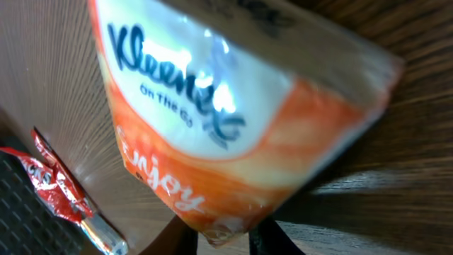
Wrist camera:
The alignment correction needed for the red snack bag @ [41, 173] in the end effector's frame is 28 cm to the left and 14 cm down.
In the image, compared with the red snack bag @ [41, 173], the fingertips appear lower.
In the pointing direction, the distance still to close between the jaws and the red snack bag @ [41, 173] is 21 cm.
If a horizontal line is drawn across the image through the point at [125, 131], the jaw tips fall below it.
